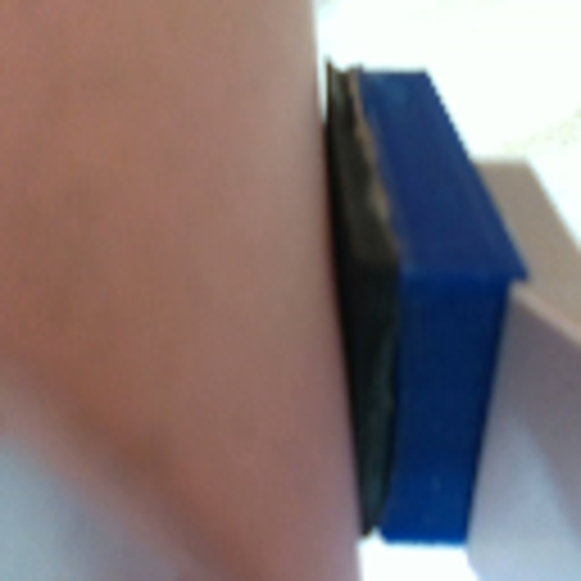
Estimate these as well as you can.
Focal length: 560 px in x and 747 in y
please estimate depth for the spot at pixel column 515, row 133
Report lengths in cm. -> 14.9 centimeters
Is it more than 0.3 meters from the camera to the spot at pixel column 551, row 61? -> no
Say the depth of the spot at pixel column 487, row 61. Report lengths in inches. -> 5.5 inches
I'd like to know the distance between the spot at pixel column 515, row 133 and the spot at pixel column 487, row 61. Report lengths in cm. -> 1.9 centimeters
